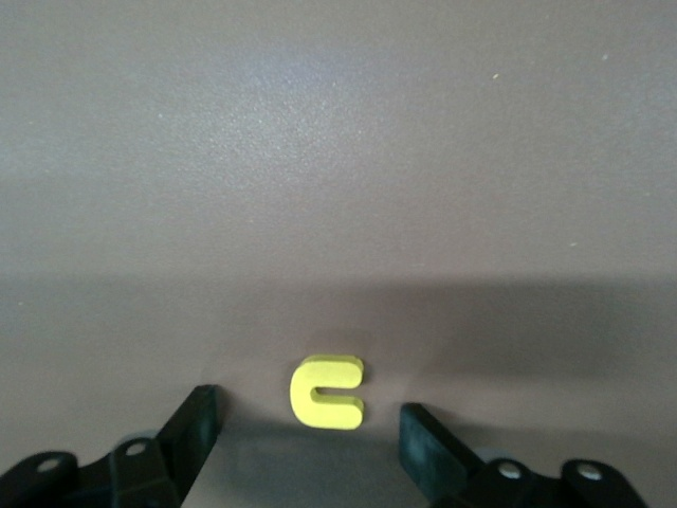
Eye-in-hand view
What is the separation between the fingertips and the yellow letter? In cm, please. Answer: 3.4 cm
